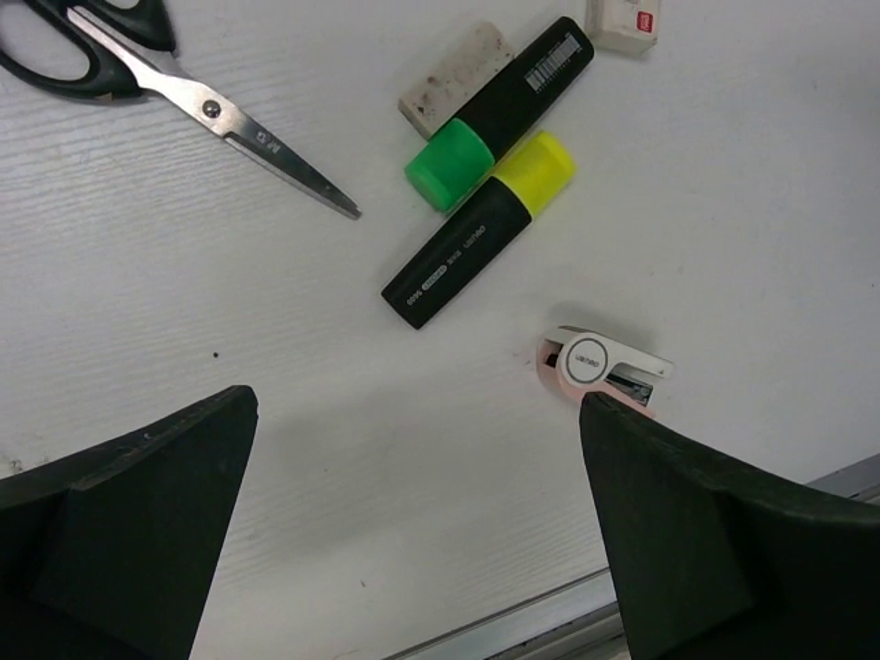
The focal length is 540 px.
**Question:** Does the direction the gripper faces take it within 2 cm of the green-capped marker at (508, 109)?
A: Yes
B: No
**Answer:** B

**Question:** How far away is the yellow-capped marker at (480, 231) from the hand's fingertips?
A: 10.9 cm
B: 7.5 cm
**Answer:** A

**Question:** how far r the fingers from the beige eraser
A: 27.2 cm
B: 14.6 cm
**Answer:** B

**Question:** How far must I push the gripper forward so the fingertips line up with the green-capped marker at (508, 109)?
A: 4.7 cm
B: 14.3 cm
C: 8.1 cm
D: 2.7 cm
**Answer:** B

